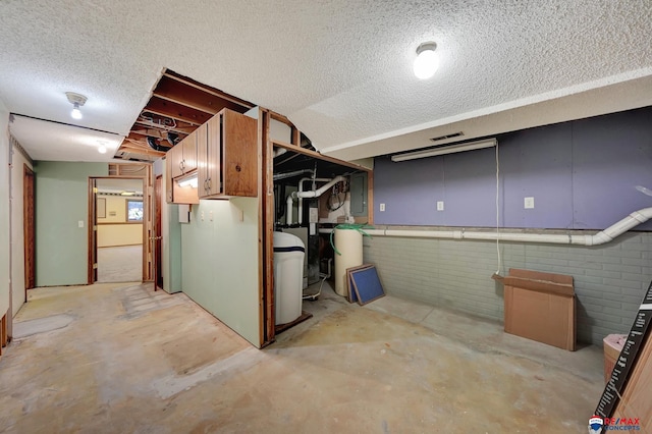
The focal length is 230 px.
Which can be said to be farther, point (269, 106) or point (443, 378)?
point (269, 106)

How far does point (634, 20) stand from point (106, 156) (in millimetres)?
5753

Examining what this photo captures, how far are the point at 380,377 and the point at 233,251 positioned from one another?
1800 millimetres

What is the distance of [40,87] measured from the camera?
5.79 feet

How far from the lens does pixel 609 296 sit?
2150 mm

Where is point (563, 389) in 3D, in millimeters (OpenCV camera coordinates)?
(1680, 1220, 1637)

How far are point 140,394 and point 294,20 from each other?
255cm

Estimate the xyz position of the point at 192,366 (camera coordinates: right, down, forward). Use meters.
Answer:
(-1.12, 1.25, 1.93)

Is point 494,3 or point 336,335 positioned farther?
point 336,335

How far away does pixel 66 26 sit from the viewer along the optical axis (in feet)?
3.96

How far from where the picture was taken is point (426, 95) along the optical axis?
68.2 inches

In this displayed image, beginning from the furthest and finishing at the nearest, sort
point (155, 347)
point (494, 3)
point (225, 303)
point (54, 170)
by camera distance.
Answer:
1. point (54, 170)
2. point (225, 303)
3. point (155, 347)
4. point (494, 3)

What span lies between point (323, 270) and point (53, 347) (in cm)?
344

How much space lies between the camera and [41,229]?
394cm

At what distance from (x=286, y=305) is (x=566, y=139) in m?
3.37

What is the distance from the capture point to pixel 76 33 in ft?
4.09

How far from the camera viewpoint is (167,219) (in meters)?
3.68

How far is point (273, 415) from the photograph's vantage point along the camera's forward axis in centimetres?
146

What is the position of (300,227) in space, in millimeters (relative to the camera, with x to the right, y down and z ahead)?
(-440, 181, 3924)

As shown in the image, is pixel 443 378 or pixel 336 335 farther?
pixel 336 335

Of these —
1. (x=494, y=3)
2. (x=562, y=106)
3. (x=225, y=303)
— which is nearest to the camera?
(x=494, y=3)

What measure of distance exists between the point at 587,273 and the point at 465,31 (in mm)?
2574

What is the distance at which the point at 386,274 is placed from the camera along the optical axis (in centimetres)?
359
